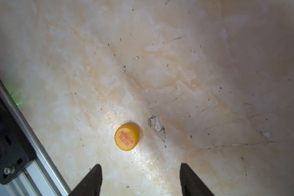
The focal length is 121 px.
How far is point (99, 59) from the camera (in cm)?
16.2
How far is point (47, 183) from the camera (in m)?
0.18
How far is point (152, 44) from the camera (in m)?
0.15
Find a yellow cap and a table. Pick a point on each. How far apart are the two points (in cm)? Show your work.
Yellow cap: pixel (127, 136), depth ≈ 14.4 cm
Table: pixel (200, 63), depth ≈ 14.0 cm
Offset across the image ≈ 11.8 cm
Depth offset = 14.4 - 14.0 = 0.4 cm
Distance = sqrt(offset across the image^2 + depth offset^2) = sqrt(11.8^2 + 0.4^2) = 11.8 cm
